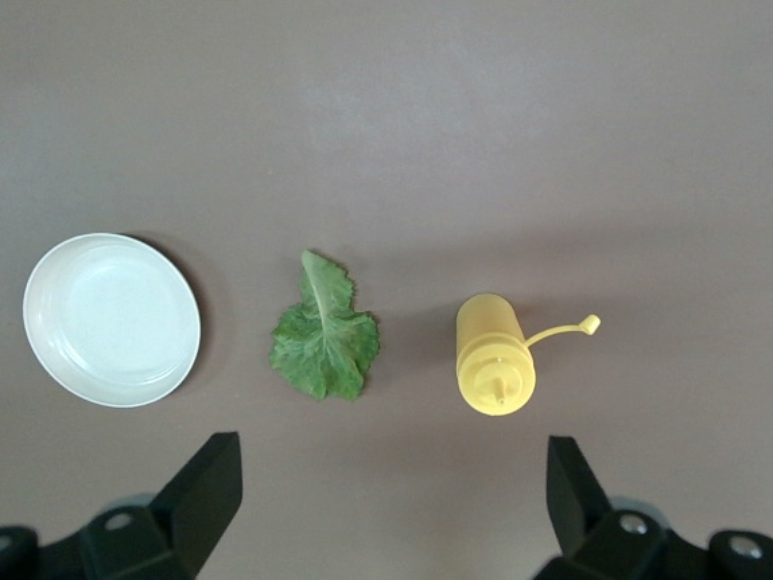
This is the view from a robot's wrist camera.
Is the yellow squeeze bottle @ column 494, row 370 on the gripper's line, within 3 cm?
no
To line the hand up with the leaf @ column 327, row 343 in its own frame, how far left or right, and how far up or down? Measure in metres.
0.101 m to the left, 0.079 m down
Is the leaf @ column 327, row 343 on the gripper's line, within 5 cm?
no
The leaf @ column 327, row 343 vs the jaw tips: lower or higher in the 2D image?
higher
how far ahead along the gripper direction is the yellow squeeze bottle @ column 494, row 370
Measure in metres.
approx. 0.233 m
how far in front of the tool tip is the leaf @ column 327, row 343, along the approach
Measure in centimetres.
approx. 39.9 cm
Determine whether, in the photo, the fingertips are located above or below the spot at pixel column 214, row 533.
above
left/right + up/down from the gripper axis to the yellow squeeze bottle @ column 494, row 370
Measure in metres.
0.060 m to the right, 0.054 m down
